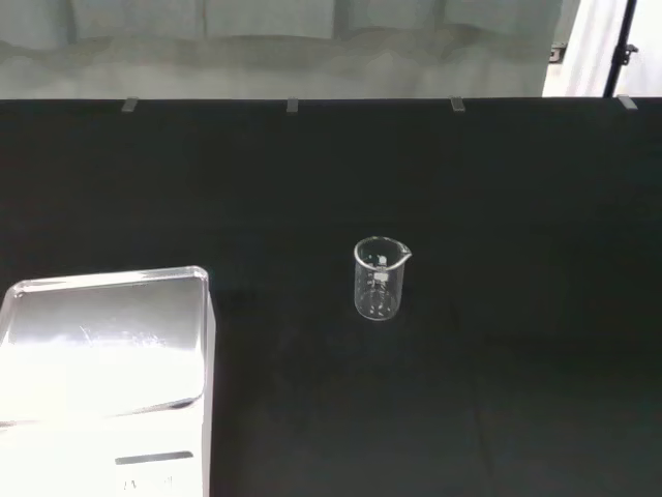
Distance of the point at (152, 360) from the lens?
54.1 cm.
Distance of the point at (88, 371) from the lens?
53.3 cm.
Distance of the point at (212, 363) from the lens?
60.5 cm.
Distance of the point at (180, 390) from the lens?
51.9 cm.
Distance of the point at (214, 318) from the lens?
63.7 cm.
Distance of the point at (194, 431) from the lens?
51.1 cm.
